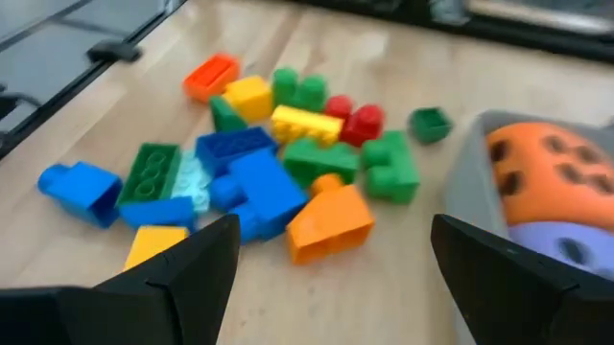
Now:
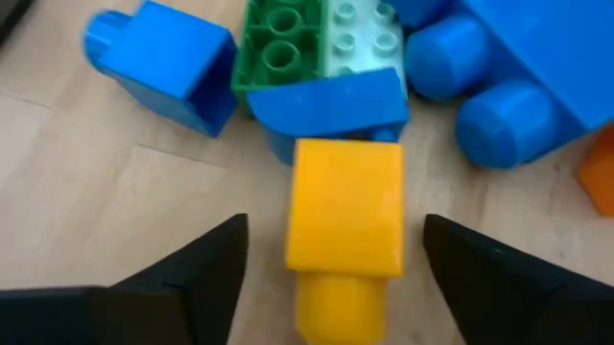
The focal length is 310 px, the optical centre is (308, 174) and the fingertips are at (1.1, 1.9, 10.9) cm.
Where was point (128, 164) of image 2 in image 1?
[50, 243]
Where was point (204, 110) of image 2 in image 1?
[99, 214]
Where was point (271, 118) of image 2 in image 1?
[131, 217]
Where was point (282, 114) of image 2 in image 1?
[136, 215]
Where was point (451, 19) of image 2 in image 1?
[225, 175]
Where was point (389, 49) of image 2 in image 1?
[202, 186]
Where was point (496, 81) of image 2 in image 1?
[243, 201]
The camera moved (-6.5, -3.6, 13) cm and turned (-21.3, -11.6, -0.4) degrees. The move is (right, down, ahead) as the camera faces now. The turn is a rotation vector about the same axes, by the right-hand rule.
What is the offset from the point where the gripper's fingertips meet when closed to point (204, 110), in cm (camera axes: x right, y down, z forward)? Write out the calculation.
In image 1: (99, 214)
Lens distortion: small, but there's too little parallax to triangulate reliably
Depth ≈ 11.3 cm
Right of the camera = (x - centre x) · depth / focal length = (204 - 308) · 11.3 / 310 = -3.8 cm
Down from the camera = (y - centre y) · depth / focal length = (110 - 174) · 11.3 / 310 = -2.3 cm
Offset = (right, down, depth) - fingertips = (-3.8, -2.3, 11.3) - (1.1, 1.9, 10.9) = (-4.9, -4.2, 0.4) cm
Between the fingers? no
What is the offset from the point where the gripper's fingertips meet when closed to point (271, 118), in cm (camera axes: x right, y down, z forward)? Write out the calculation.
In image 1: (131, 217)
Lens distortion: small
Without the rotation = (131, 217) rotated by (21.3, 11.6, 0.4) degrees = (205, 100)
Disparity in x = 205 - 271 = -66 px
Pixels from centre = 205 - 308 = -103 px
Depth = (focal length · move right - pixels from centre · move ahead) / disparity = (310 · (-6.5) - (-103) · 13) / (-66) = (-2015 - (-1339)) / (-66) = -676 / (-66) = 10.2 cm
Right of the camera = (x - centre x) · depth / focal length = (271 - 308) · 10.2 / 310 = -1.2 cm
Down from the camera = (y - centre y) · depth / focal length = (118 - 174) · 10.2 / 310 = -1.8 cm
Offset = (right, down, depth) - fingertips = (-1.2, -1.8, 10.2) - (1.1, 1.9, 10.9) = (-2.3, -3.7, -0.7) cm
Between the fingers? no
